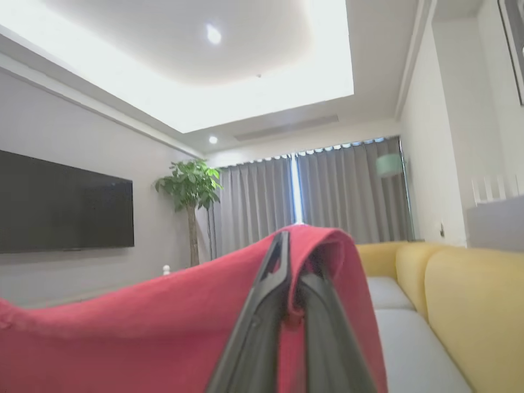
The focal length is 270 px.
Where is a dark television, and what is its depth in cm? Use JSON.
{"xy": [56, 201], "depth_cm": 207.9}
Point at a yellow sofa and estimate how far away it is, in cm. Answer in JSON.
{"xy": [514, 316], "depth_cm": 55.2}
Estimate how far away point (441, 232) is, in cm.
213.0
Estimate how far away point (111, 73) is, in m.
2.411
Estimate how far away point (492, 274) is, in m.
0.727
